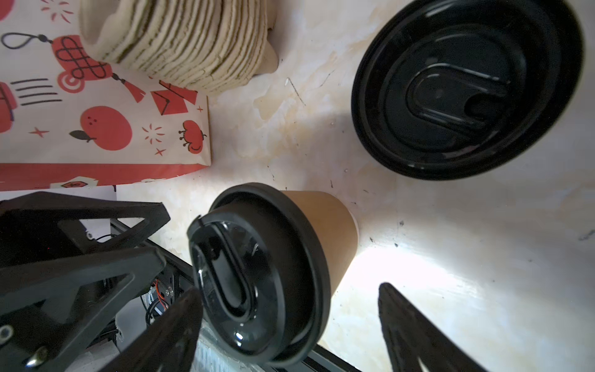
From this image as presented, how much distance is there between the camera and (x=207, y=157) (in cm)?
27.7

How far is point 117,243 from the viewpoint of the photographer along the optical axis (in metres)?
0.16

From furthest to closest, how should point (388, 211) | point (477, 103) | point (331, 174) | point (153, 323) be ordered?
point (331, 174) → point (388, 211) → point (477, 103) → point (153, 323)

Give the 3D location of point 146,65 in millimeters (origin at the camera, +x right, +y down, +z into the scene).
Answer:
(-101, -75, 147)

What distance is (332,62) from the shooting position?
6.95 inches

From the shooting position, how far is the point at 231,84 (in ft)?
0.60

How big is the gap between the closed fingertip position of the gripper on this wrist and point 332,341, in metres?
0.14

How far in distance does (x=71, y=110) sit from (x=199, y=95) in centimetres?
12.5

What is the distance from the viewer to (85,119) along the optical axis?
0.18 metres

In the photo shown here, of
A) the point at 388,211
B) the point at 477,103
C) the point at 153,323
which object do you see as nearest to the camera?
the point at 153,323

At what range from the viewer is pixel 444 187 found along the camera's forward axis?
0.442 ft

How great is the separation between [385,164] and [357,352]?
15.5 cm

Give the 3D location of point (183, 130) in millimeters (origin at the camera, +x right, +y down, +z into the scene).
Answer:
(-127, -54, 250)

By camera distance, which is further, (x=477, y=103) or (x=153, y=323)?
(x=477, y=103)

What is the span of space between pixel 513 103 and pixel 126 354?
0.17m

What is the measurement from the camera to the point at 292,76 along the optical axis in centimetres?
20.2

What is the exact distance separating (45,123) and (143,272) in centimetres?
15.3

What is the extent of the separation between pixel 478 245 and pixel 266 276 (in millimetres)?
130

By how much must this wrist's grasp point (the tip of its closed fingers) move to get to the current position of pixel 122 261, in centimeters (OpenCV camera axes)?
(-9.2, -0.9, 1.9)

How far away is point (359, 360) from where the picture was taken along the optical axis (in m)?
0.18

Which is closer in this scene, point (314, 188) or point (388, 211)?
point (388, 211)

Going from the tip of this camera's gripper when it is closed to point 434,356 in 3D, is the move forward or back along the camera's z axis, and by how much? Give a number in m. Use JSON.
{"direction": "back", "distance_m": 0.033}

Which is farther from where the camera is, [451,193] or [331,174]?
[331,174]

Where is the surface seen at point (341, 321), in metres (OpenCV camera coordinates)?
(0.046, 0.118, 0.185)

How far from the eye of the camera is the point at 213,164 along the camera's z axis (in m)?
0.29

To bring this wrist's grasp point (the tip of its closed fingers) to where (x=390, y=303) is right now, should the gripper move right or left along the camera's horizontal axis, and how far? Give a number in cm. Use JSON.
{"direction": "right", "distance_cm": 4.2}

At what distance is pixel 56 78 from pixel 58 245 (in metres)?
0.13
